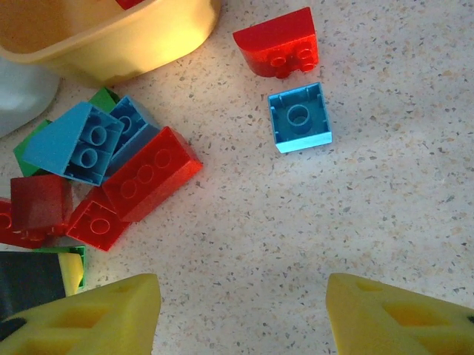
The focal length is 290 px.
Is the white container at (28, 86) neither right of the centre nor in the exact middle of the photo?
Yes.
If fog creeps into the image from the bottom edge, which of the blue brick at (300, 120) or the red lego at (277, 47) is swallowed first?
The blue brick.
